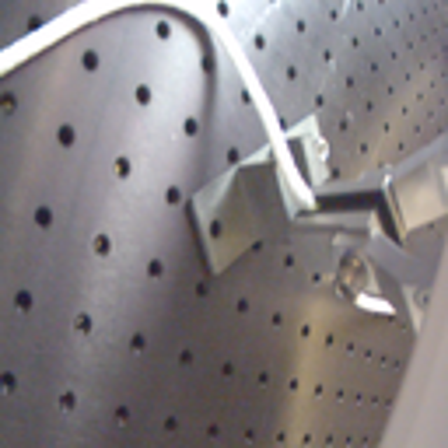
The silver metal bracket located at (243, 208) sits 18 centimetres from the camera.
